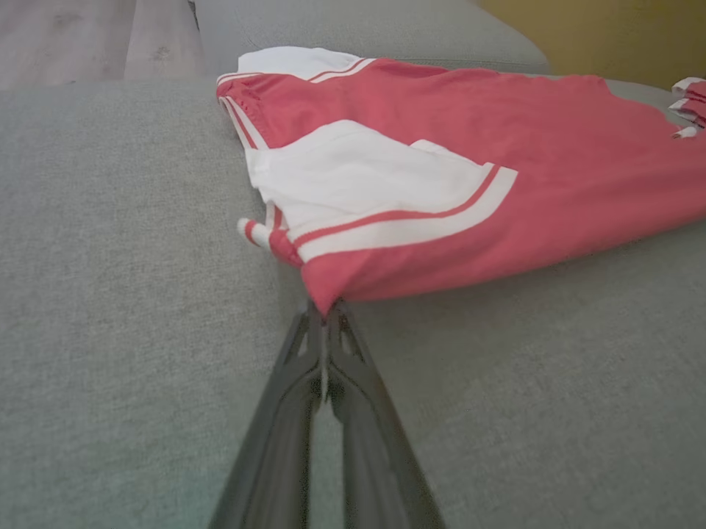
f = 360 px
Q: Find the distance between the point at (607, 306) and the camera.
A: Approx. 7.3 in.
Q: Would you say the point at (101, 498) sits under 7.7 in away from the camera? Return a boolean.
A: True
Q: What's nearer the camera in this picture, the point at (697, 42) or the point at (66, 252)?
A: The point at (66, 252).
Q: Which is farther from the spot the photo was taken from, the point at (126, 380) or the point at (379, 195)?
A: The point at (379, 195).
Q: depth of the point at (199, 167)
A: Approx. 8.0 in.
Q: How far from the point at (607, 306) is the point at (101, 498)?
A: Approx. 9.0 in.
